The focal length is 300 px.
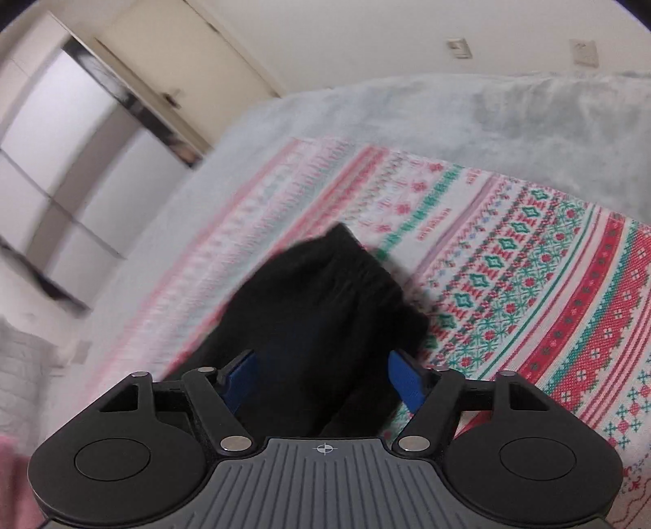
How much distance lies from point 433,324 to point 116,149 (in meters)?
2.167

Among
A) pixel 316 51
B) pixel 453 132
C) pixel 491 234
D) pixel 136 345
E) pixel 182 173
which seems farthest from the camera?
pixel 182 173

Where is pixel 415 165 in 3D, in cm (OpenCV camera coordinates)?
(8.9, -12.5, 30.4)

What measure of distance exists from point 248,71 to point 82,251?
1.908 metres

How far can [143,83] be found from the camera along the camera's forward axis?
1.594 meters

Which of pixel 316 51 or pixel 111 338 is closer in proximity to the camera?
pixel 111 338

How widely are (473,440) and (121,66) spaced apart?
261.3 centimetres

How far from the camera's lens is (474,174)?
0.828 ft

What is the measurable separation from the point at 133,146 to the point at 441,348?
84.55 inches

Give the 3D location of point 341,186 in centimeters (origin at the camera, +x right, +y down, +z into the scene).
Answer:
(0.9, -11.2, 34.8)

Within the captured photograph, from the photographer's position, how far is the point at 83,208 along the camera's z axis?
5.069ft

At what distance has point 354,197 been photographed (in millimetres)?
326

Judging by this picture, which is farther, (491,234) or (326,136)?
(326,136)

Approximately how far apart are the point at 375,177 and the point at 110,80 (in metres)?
2.101

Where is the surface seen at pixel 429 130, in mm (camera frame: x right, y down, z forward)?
(115, -181, 321)

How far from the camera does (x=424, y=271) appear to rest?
0.767 feet

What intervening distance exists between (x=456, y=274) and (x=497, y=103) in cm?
23.0

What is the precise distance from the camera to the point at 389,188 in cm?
30.7

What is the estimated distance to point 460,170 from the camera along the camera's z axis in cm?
26.5

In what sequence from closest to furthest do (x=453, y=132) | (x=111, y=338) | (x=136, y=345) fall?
(x=453, y=132), (x=136, y=345), (x=111, y=338)

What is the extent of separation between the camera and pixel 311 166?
0.402m

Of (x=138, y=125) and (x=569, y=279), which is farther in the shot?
(x=138, y=125)

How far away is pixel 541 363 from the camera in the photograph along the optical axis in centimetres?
14.8
